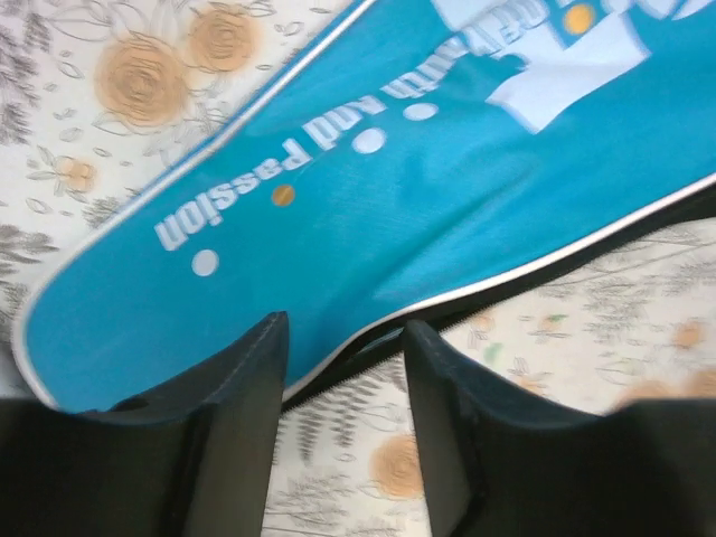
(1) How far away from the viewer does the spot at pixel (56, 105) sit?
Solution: Depth: 20cm.
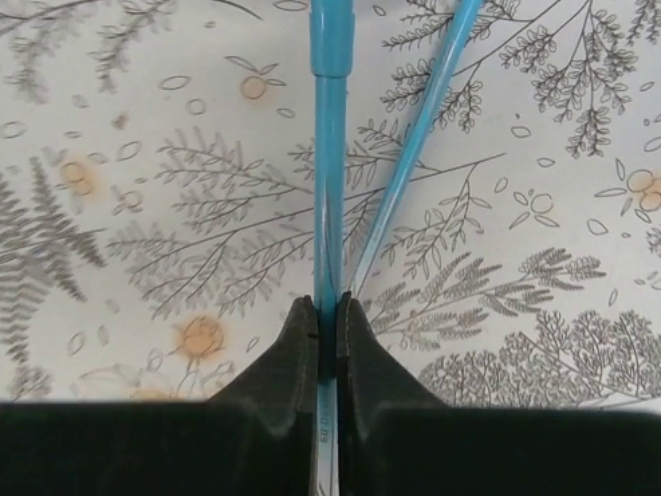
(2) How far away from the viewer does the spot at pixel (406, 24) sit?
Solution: Depth: 18cm.
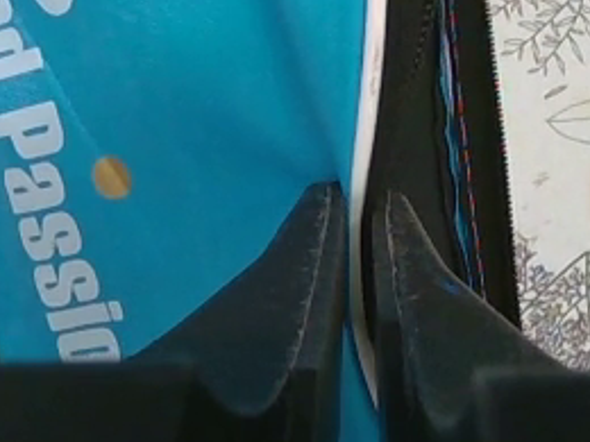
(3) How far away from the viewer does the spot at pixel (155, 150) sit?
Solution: Depth: 16cm.
